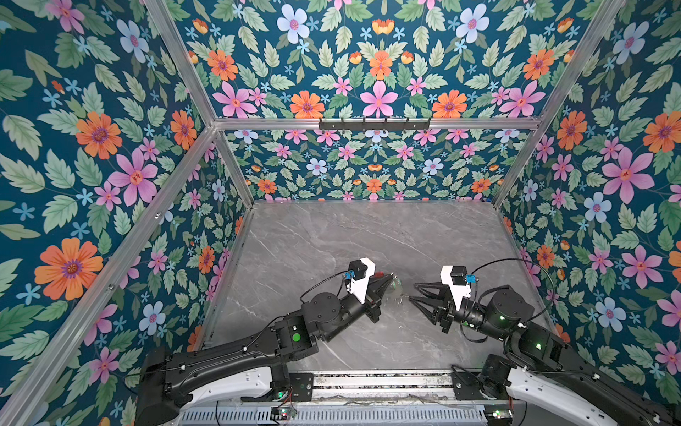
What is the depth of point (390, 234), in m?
1.112
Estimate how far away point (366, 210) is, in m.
1.204
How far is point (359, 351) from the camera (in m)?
0.823
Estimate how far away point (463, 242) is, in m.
1.092
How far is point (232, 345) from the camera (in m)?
0.476
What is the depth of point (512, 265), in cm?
101.8
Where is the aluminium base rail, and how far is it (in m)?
(423, 384), 0.769 m
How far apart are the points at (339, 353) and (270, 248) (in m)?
0.500
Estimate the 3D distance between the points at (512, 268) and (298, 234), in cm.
87.1
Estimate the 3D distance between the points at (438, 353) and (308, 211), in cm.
77.4
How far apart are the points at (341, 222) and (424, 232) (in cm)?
37.0
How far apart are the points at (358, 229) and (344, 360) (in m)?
0.521
